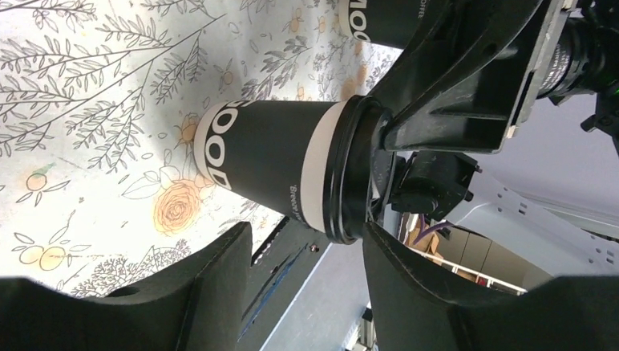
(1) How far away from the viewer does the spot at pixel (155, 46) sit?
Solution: Estimated at 194 millimetres.
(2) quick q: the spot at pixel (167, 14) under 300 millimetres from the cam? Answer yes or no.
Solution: yes
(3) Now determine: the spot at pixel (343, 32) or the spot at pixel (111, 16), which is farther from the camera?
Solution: The spot at pixel (343, 32), it's more distant.
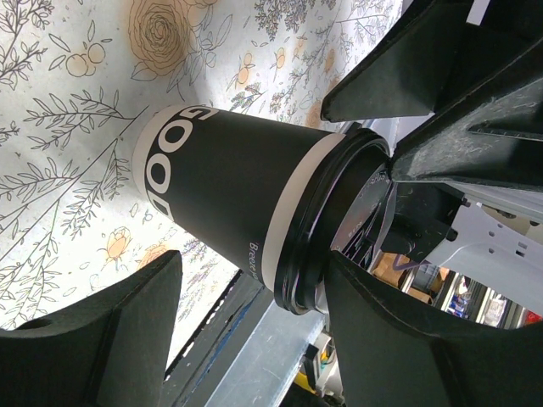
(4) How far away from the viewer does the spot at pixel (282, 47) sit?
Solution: Estimated at 273 millimetres.
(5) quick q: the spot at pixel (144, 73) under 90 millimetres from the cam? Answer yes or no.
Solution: no
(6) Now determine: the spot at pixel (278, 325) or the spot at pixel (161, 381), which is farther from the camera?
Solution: The spot at pixel (278, 325), it's more distant.
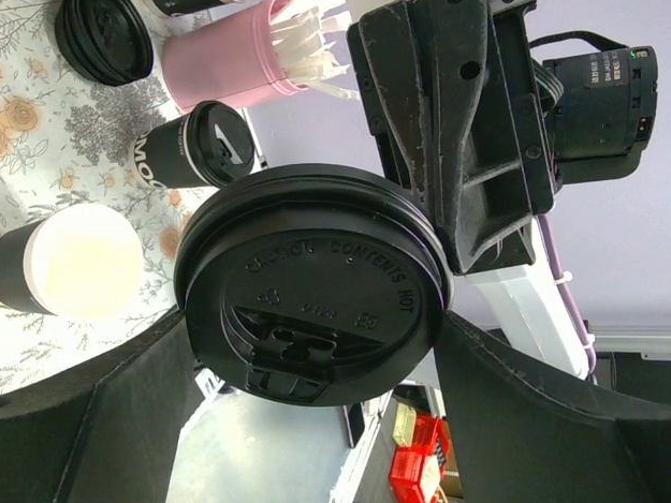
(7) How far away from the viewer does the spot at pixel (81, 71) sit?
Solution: Estimated at 443 millimetres.
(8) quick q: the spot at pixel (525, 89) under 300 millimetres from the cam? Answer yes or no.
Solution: yes
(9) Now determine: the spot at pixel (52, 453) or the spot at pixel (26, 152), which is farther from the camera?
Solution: The spot at pixel (26, 152), it's more distant.
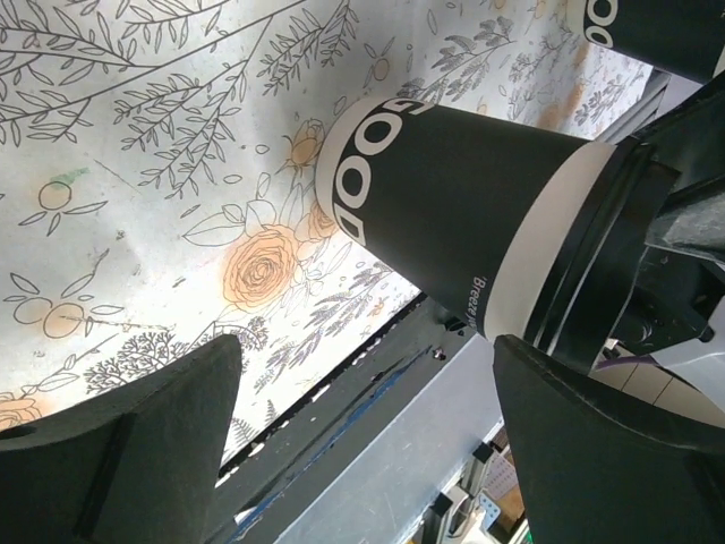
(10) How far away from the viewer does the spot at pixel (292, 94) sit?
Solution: Estimated at 178 millimetres.
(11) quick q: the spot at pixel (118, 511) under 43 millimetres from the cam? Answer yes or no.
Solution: no
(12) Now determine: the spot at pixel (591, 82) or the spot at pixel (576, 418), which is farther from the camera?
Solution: The spot at pixel (591, 82), it's more distant.
